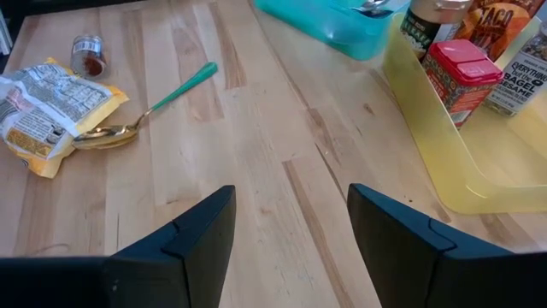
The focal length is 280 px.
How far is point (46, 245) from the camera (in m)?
0.245
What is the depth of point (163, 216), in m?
0.262
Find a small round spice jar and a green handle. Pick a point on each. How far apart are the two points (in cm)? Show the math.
Small round spice jar: at (88, 62), depth: about 36.6 cm
Green handle: at (209, 68), depth: about 38.7 cm
Gap in the image plane: about 15.6 cm
Depth gap = 38.7 - 36.6 = 2.1 cm
Total distance = sqrt(gap in the image plane^2 + depth gap^2) = sqrt(15.6^2 + 2.1^2) = 15.7 cm
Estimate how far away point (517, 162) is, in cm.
30.1
